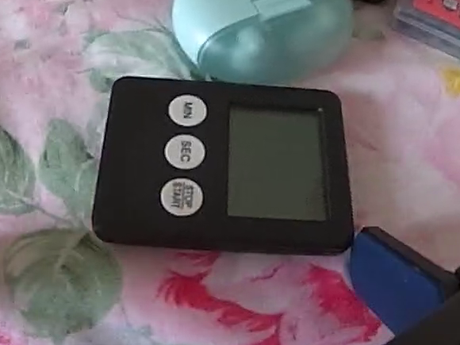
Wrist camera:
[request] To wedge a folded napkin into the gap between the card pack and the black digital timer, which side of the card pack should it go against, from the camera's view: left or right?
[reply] Left.
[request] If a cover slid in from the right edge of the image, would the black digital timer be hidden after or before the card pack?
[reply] After.
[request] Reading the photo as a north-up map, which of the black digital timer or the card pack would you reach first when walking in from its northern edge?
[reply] The card pack.
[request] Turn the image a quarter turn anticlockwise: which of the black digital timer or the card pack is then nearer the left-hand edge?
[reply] The card pack.
